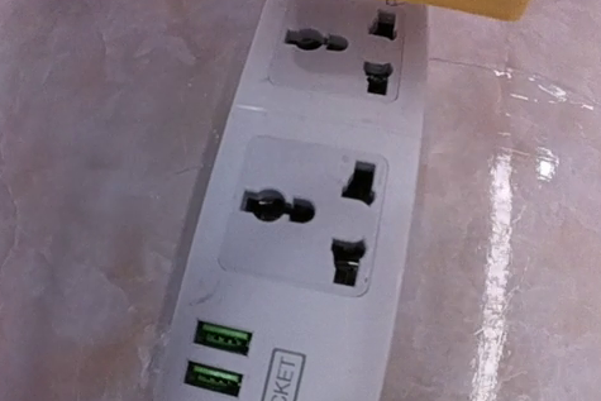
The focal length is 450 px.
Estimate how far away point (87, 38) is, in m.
0.163
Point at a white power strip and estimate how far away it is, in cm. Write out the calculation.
Pixel: (276, 361)
Opposite edges: (192, 244), (399, 291)
Size in the image = sqrt((399 - 192)^2 + (291 - 244)^2) = 212 px
Physical size: about 4.8 cm
Depth = focal length * physical size / size in the image = 450 * 4.8 / 212 = 10.2 cm
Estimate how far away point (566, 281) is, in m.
0.118
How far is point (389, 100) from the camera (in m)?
0.106
